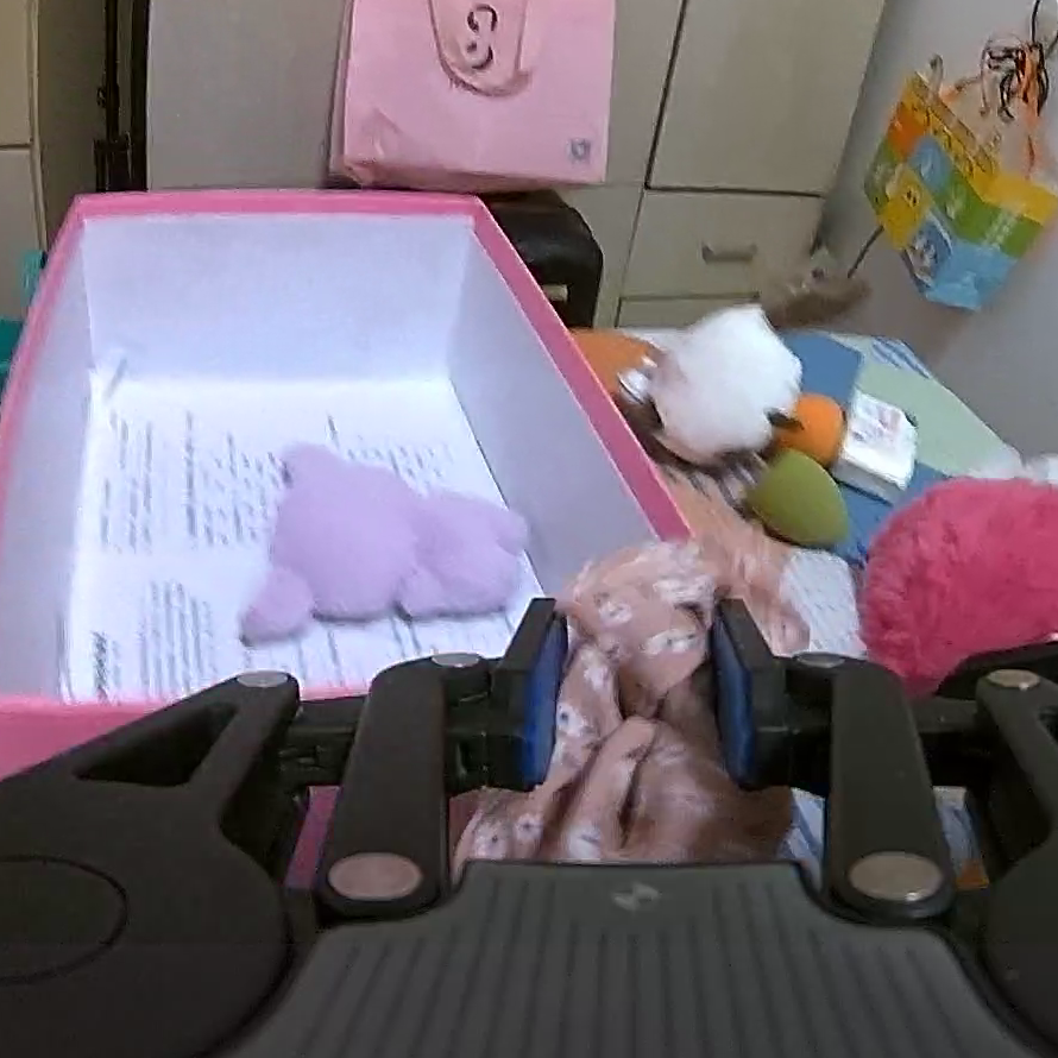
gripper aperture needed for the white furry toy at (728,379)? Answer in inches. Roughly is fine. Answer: 3 inches
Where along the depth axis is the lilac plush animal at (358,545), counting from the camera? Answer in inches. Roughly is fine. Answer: 13 inches
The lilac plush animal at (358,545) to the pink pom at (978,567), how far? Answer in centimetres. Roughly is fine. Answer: 23 centimetres
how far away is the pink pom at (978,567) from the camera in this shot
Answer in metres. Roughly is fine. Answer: 0.17 metres
